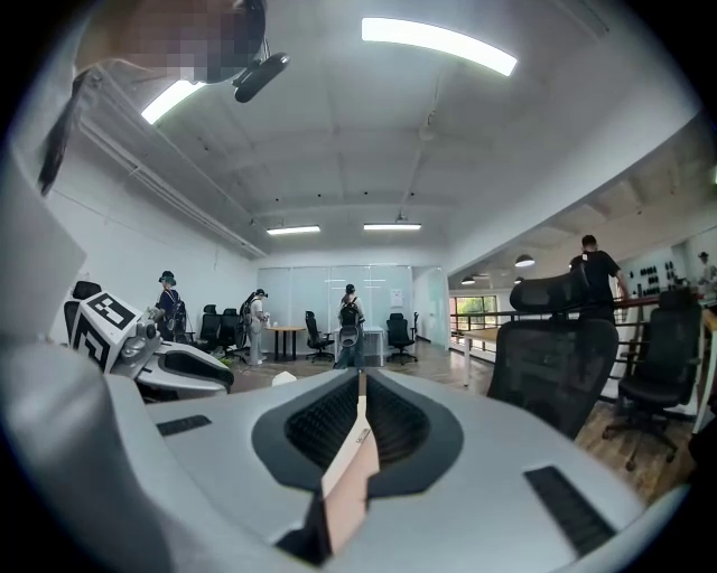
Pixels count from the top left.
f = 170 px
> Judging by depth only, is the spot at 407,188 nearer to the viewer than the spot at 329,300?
yes
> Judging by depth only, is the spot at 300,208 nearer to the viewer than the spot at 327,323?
yes
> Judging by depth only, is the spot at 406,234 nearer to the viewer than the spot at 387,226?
no
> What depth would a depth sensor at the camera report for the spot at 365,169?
about 2.88 m
